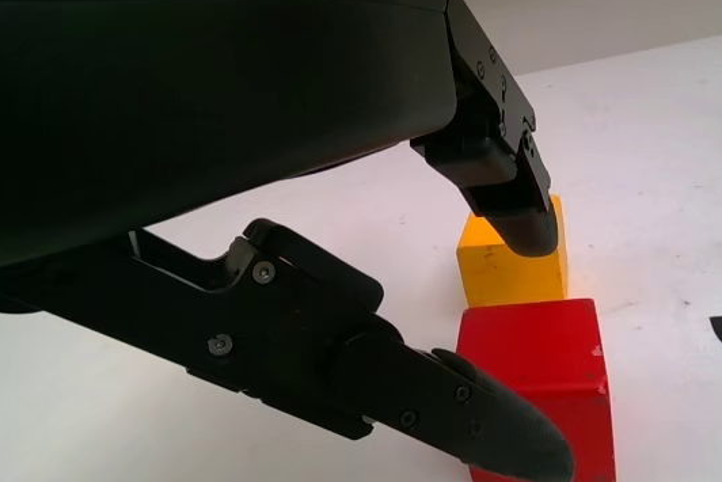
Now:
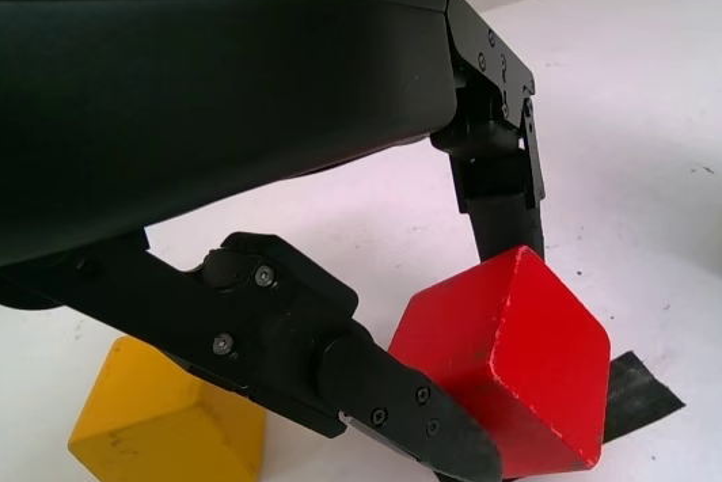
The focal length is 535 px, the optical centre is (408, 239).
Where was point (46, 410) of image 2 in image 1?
[401, 264]
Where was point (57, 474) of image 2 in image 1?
[415, 297]
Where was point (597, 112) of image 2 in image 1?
out of view
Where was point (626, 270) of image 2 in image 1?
out of view
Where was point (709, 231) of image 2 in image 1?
out of view
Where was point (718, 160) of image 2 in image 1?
out of view
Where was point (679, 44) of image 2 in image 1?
out of view
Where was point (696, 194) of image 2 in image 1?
out of view
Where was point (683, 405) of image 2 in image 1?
out of view
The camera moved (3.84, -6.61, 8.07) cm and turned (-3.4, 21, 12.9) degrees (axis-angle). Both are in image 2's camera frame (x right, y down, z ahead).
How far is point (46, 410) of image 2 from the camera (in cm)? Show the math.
Match in image 1: (401, 264)
Lens distortion: small
Corrected for the turn = (401, 264) rotated by (3.4, -21, -12.9) degrees = (199, 257)
Disparity in x = 199 - 46 = 153 px
Pixels from centre = 199 - 408 = -209 px
Depth = (focal length × move right - pixels from centre × move ahead) / disparity = (535 × 3.84 - (-209) × 8.07) / 153 = (2054.4 - (-1686.63)) / 153 = 3741.03 / 153 = 24.5 cm
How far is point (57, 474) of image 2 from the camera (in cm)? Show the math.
Match in image 1: (415, 297)
Lens distortion: small
Corrected for the turn = (415, 297) rotated by (3.4, -21, -12.9) degrees = (223, 287)
Disparity in y = 287 - 474 = -187 px
Pixels from centre = 287 - 239 = 48 px
Depth = (focal length × move down - pixels from centre × move ahead) / disparity = (535 × (-6.61) - 48 × 8.07) / (-187) = (-3536.35 - 387.36) / (-187) = -3923.71 / (-187) = 21.0 cm
